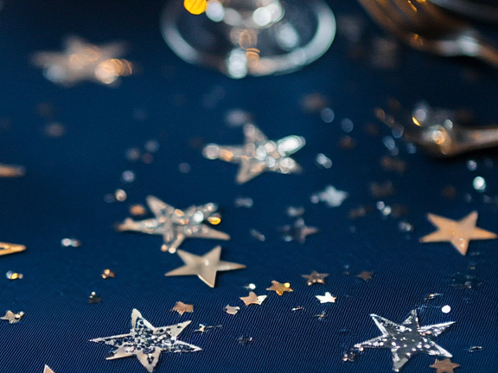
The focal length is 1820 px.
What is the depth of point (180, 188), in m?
0.63
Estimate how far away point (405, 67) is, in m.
0.68
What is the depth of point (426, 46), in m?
0.68
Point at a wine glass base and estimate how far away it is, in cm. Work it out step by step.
Pixel: (245, 31)
Edge pixels: (162, 28), (333, 35)
Size in pixels = sqrt((333 - 162)^2 + (35 - 28)^2) = 171 px
Actual size: about 6.6 cm
Distance = focal length * actual size / size in pixels = 1820 * 6.6 / 171 = 70.2 cm
